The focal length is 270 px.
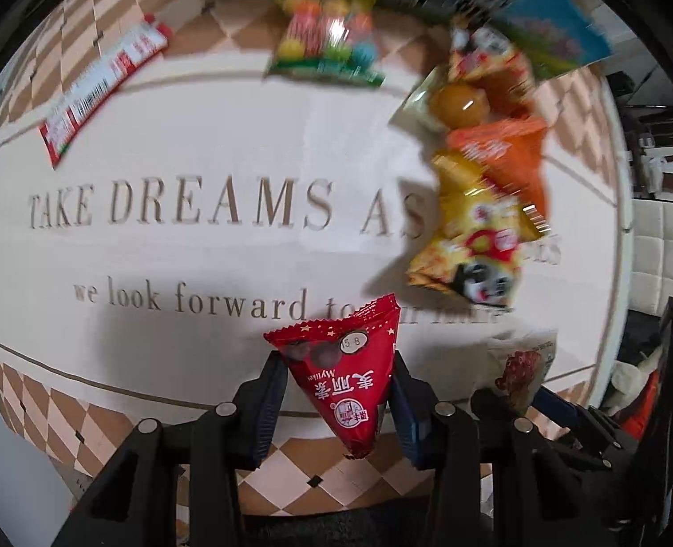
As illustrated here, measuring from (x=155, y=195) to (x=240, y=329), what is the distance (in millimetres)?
97

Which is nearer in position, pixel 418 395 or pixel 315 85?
pixel 418 395

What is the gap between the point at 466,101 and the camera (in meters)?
0.131

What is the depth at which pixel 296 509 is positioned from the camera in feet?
0.578

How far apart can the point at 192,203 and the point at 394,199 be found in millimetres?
119

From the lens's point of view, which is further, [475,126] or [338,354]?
[475,126]

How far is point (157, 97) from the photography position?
0.404 feet

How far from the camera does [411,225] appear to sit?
0.161 m

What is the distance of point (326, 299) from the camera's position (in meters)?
0.158

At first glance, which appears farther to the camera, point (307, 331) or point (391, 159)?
point (391, 159)

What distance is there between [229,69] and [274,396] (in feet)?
0.611

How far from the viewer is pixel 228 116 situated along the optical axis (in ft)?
0.442

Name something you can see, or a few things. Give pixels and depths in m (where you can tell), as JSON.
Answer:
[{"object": "red triangular snack packet", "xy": [345, 375], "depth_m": 0.094}, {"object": "colourful candy bag", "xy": [327, 46]}, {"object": "cookie packet", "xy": [522, 366]}, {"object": "long red-white stick packet", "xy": [96, 91]}, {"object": "round table", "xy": [198, 162], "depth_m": 0.136}, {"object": "blue-green box", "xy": [549, 29]}]

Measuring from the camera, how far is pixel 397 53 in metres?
0.146

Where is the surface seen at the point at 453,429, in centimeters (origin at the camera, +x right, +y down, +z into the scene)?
(3.2, 4.2, 6.1)

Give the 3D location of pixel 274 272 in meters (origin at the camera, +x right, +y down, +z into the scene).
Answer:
(-0.035, -0.001, 0.151)

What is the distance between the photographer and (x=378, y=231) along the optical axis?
158 millimetres

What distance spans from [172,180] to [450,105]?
17.4 cm
